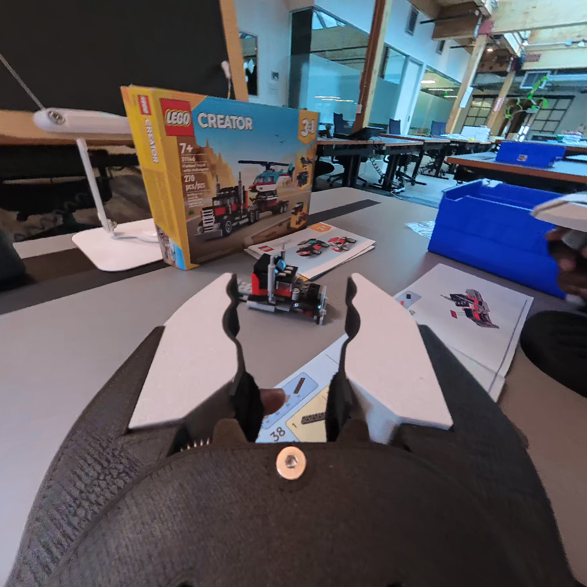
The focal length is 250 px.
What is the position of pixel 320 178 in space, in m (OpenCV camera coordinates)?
(0.472, -2.007, 4.293)

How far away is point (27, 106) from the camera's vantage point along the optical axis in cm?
23.7

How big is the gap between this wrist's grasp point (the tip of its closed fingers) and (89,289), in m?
0.271

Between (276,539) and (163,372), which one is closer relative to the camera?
(276,539)

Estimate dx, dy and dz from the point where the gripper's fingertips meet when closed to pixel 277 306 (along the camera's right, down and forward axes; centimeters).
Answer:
(-1.6, 2.4, 12.2)

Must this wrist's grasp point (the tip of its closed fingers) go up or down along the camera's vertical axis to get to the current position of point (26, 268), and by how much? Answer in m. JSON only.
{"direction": "up", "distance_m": 0.021}

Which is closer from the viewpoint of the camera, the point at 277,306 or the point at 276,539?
the point at 276,539

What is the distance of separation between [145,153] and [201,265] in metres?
0.141

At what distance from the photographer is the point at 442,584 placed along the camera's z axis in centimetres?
3.6

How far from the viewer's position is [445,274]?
37.4 centimetres

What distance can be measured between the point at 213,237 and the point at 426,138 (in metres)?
4.858

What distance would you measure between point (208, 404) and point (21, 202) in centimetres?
192.4

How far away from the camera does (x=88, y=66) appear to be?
0.260 meters

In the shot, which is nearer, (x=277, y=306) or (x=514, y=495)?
(x=514, y=495)

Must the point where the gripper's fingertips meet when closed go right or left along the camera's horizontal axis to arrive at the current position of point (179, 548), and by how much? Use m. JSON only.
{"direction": "left", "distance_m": 0.018}

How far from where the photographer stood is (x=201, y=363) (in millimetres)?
76

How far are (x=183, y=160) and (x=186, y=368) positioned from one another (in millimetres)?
270

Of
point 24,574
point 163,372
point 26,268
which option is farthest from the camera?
point 26,268

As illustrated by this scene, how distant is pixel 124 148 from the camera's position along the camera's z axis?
1464mm

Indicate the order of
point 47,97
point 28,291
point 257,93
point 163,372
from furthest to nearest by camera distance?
point 257,93
point 28,291
point 47,97
point 163,372

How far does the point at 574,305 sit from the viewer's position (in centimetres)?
33.0

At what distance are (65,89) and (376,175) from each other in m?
5.079

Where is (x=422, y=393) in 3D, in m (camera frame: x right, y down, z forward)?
(0.035, 0.027, 0.067)

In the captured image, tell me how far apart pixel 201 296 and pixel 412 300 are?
0.278 m

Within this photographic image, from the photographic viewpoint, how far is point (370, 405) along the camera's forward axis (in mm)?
65

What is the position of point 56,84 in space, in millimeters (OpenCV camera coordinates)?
(-237, -209, 247)

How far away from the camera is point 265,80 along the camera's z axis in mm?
4430
